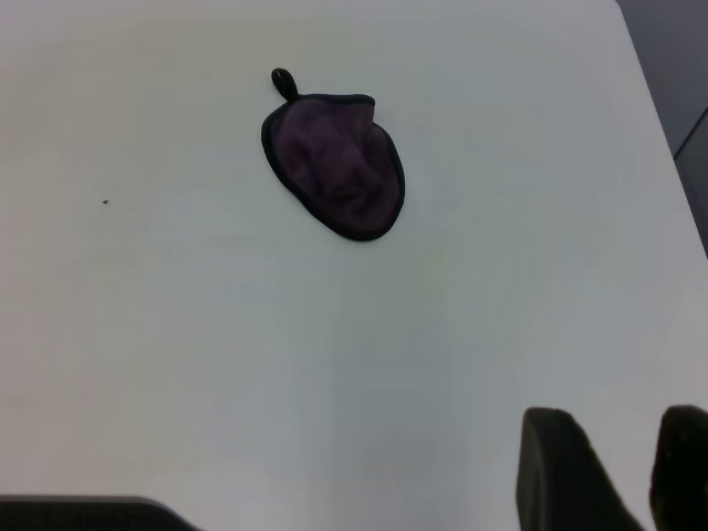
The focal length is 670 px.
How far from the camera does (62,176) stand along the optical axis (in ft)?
1.920

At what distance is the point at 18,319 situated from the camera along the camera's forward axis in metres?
0.512

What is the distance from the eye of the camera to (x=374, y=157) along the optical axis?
0.601m

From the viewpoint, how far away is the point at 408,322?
53.9cm

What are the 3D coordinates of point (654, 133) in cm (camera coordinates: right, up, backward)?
(30.5, 13.8, -67.7)

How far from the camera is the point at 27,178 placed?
0.581m

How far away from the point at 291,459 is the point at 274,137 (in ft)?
0.965

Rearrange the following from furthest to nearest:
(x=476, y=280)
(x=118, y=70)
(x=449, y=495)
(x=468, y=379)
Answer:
(x=118, y=70)
(x=476, y=280)
(x=468, y=379)
(x=449, y=495)

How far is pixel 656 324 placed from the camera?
56.0 centimetres

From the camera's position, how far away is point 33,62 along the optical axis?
65.3 cm

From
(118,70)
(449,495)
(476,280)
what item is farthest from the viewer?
(118,70)

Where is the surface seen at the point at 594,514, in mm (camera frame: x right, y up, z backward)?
(31, -31, -87)

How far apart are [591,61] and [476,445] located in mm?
455

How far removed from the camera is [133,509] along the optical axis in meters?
0.448

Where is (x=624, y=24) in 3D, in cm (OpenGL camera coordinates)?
(31.1, 27.8, -76.5)

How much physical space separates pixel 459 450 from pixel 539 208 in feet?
0.800

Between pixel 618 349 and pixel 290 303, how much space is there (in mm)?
266

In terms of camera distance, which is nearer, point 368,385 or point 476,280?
point 368,385

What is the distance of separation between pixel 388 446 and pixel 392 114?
331mm

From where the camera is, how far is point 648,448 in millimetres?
502

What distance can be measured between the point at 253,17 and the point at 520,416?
48.9 cm

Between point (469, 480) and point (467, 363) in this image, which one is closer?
point (469, 480)

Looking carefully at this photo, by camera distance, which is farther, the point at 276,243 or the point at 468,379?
the point at 276,243
